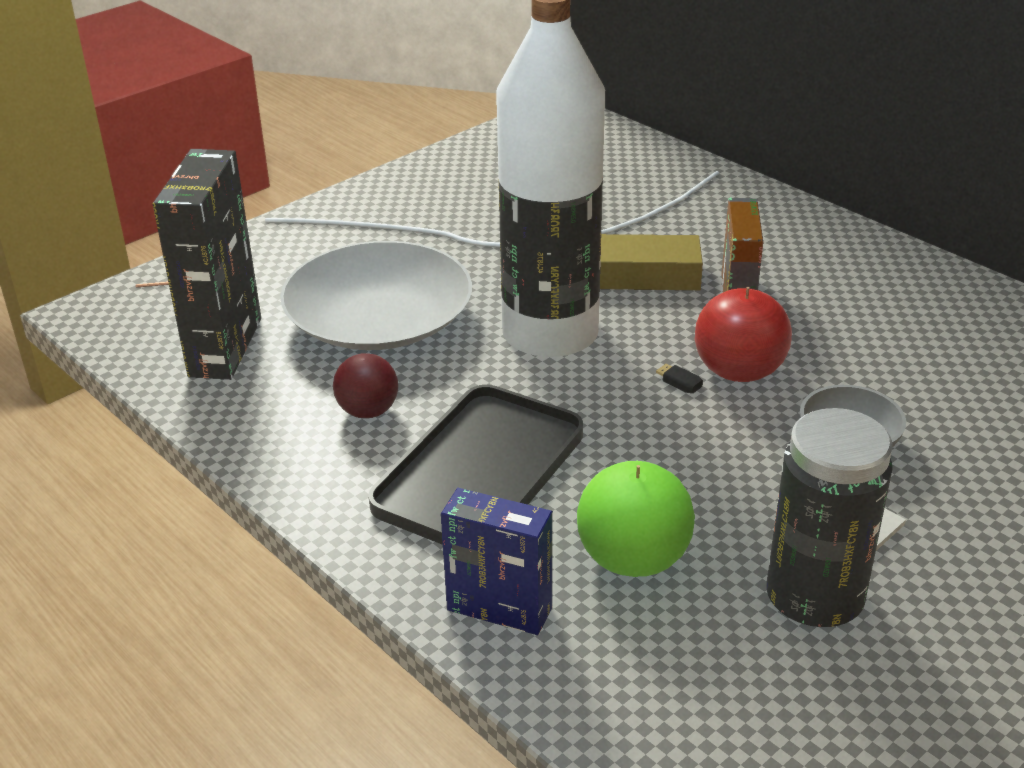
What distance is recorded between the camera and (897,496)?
101.0cm

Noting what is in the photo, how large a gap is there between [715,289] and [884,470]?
0.447m

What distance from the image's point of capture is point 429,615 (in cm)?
91.7

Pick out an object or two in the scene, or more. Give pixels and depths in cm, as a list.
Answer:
- block (650, 262): 123.3 cm
- box (742, 245): 116.2 cm

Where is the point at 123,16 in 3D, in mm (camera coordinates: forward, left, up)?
(3364, 994, 941)

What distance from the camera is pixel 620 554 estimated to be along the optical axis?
35.59 inches

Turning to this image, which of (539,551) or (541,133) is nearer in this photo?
(539,551)

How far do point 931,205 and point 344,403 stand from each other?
621mm

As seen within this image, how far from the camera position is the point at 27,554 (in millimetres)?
2294

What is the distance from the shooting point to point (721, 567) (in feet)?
3.120

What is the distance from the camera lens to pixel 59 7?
2297 millimetres

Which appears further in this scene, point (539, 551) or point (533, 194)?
point (533, 194)

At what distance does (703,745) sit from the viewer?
82.5cm

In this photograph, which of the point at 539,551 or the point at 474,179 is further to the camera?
the point at 474,179

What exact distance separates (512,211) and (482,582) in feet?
1.137

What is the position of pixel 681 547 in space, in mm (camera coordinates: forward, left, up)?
(915, -118, -114)

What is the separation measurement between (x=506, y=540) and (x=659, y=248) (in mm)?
480

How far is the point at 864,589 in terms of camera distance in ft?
2.920
